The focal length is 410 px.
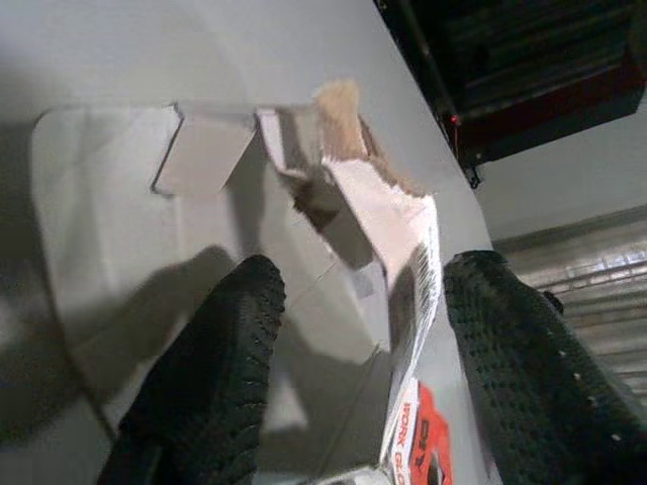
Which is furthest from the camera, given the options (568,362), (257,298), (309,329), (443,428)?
(443,428)

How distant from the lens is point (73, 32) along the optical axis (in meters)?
0.098

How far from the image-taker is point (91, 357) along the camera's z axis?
78mm

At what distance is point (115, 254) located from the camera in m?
0.091

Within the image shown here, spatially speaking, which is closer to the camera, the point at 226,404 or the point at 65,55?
the point at 226,404

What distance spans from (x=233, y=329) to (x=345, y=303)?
0.086m

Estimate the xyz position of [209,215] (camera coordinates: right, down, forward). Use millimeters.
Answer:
(-34, -8, 122)

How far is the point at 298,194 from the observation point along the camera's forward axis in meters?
0.111

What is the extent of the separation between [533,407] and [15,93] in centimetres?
10.9

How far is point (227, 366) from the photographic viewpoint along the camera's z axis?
65 millimetres

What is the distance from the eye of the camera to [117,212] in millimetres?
94

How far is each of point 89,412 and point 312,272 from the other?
88mm

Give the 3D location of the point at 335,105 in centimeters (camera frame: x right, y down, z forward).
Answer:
(0.3, -3.4, 10.1)

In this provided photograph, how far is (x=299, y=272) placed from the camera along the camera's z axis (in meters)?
0.147

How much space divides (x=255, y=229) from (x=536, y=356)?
0.094m

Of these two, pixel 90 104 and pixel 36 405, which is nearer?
pixel 36 405

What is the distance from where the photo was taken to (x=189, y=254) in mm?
113

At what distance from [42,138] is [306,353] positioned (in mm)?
93

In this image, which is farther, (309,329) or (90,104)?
(309,329)

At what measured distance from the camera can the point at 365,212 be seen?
0.101 m

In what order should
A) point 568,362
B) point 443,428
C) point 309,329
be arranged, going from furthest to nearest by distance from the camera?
point 443,428 > point 309,329 > point 568,362

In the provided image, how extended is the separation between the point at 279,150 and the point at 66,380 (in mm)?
68

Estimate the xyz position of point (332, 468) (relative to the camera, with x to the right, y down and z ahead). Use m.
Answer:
(0.003, 0.061, 0.110)
